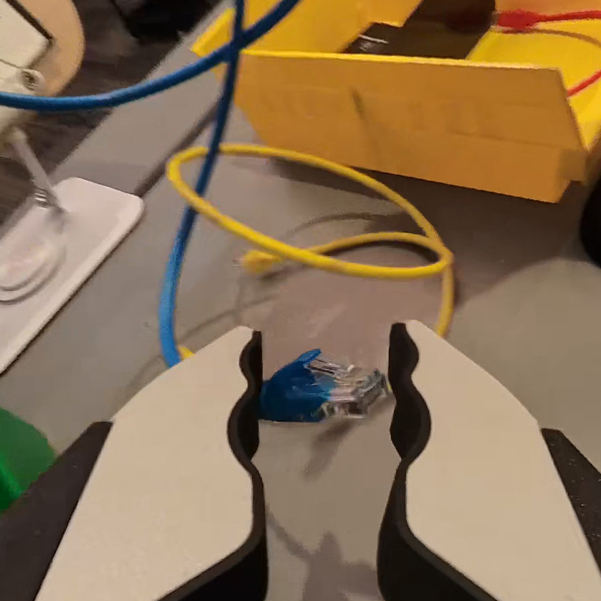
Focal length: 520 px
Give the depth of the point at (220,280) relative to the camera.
about 418 mm

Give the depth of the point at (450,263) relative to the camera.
about 330 mm

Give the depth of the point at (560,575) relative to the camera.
about 61 mm

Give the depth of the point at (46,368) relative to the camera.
about 438 mm

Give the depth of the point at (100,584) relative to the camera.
about 63 mm

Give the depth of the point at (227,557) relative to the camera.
about 66 mm

